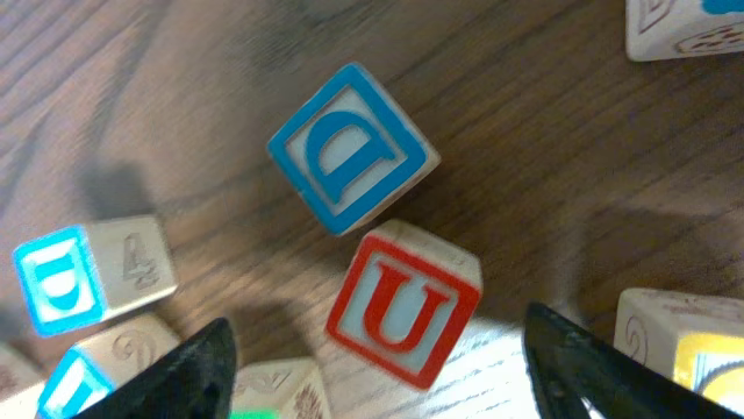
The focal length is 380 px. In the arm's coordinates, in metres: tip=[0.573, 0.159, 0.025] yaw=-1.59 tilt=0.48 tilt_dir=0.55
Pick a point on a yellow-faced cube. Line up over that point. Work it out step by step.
Yellow-faced cube: pixel (678, 329)
Spot straight below the gripper: (367, 346)
Gap right in the image ≈ 0.066 m
Gap up in the image ≈ 0.010 m
Image right, in the arm's axes = (cos(yaw), sin(yaw)) = (cos(-1.59), sin(-1.59)) = (-0.019, -1.000)
Image up, in the arm's axes = (-sin(yaw), cos(yaw)) = (1.000, -0.019)
Move = gap right · image right + gap up · image up = 0.066 · (-0.019, -1.000) + 0.010 · (1.000, -0.019) = (0.009, -0.066) m
Target = tip + move = (0.573, 0.159) + (0.009, -0.066) = (0.582, 0.093) m
Length of the move = √(0.009² + (-0.066)²) = 0.067 m
Lined up already (within 0.02 m)? 0.067 ≥ 0.02, so no
